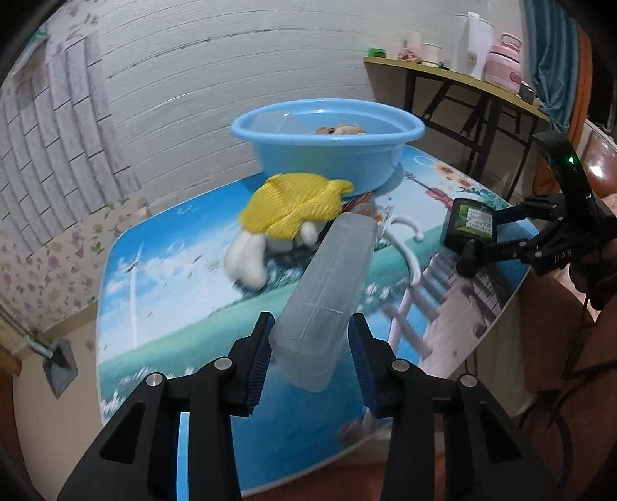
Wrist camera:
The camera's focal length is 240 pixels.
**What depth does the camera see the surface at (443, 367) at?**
About 0.140 m.

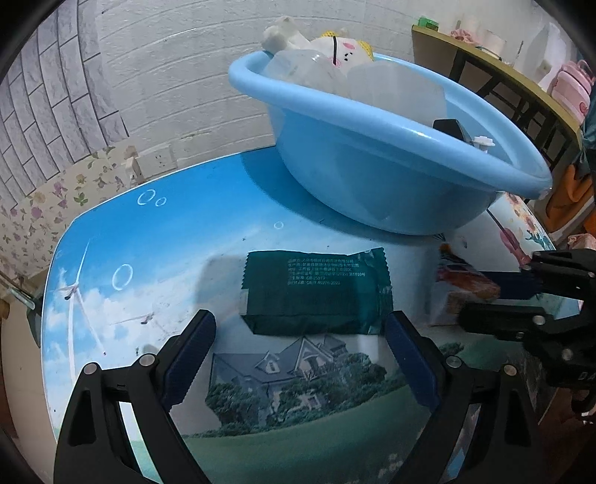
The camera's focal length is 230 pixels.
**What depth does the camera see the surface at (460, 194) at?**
About 0.087 m.

